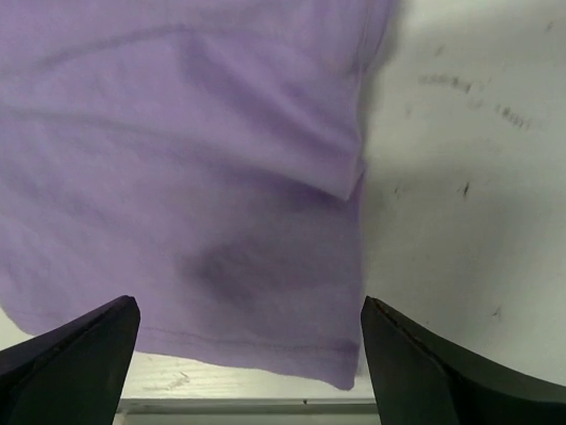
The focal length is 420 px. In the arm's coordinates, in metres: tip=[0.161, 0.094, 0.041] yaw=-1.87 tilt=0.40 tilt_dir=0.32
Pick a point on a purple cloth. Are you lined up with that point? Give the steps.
Purple cloth: at (156, 151)
Spot straight below the gripper: (269, 264)
Gap right in the image ~ -0.043 m
Gap up in the image ~ 0.045 m
Image right, in the arm's axes = (cos(yaw), sin(yaw)) = (cos(-1.87), sin(-1.87)) = (-0.295, -0.956)
Image up, in the arm's axes = (-sin(yaw), cos(yaw)) = (0.956, -0.295)
Move = gap right * image right + gap up * image up = -0.043 * (-0.295, -0.956) + 0.045 * (0.956, -0.295) = (0.056, 0.028) m
New position = tip + move = (0.161, 0.094) + (0.056, 0.028) = (0.217, 0.122) m
Distance to move = sqrt(0.056**2 + 0.028**2) = 0.063 m
Lined up (within 0.02 m)? 0.063 >= 0.02, so no
